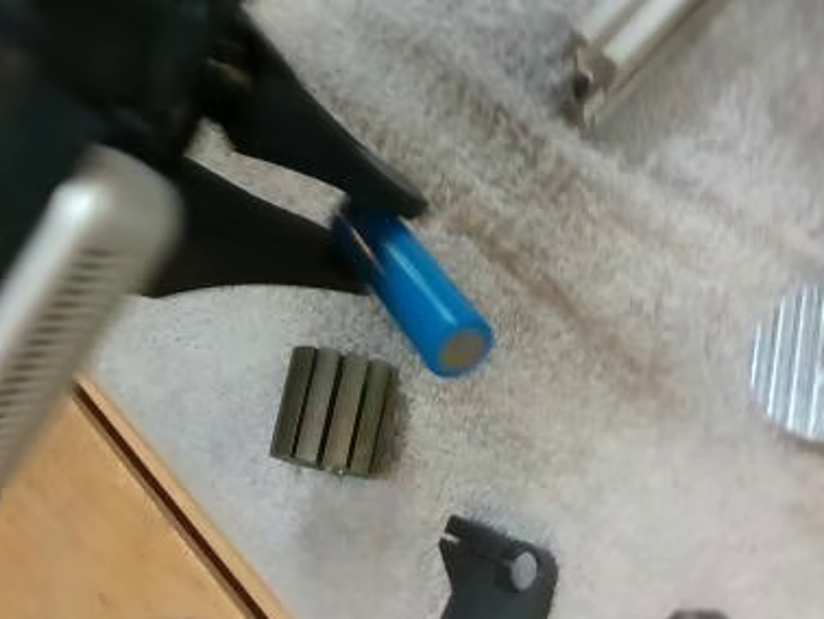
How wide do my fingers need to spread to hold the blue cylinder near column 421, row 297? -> 0.018 m.
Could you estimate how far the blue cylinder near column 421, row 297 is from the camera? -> 0.326 m.
